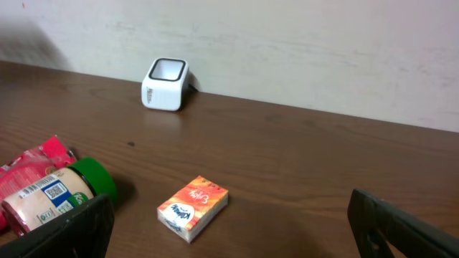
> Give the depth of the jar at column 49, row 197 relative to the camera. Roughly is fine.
roughly 214mm
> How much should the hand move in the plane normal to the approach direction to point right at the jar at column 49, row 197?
left by 166mm; down by 77mm
